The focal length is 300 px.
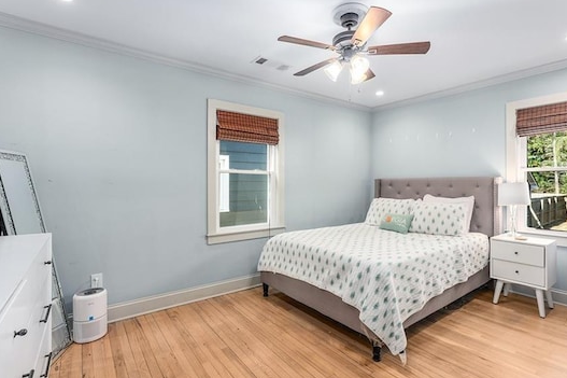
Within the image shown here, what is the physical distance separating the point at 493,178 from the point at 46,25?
15.6 ft

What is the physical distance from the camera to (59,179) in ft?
8.96

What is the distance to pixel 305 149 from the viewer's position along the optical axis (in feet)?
14.0

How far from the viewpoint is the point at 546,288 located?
2655 mm

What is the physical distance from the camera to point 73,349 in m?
2.51

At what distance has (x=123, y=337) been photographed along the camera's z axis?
267 cm

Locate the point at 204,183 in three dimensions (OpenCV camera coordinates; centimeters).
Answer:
(-88, -6, 346)

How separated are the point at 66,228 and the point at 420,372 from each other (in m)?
3.08

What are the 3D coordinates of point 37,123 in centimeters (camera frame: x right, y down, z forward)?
(-205, -55, 264)

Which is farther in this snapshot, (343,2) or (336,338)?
(336,338)

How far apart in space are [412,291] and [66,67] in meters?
3.51

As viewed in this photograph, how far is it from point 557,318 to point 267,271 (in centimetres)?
293

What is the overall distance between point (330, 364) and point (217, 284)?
5.78ft

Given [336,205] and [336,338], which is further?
[336,205]

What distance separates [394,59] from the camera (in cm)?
299

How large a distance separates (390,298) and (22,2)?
11.3ft

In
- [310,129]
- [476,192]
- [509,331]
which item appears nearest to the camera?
[509,331]

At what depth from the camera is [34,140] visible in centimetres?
264

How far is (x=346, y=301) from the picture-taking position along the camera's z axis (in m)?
2.33

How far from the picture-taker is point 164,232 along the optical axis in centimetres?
321

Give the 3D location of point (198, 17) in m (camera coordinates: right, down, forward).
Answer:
(-0.67, -1.36, 2.38)

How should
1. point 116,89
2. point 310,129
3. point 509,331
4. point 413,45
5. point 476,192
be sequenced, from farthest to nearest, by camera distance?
point 310,129 → point 476,192 → point 116,89 → point 509,331 → point 413,45

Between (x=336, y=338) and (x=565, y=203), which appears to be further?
(x=565, y=203)
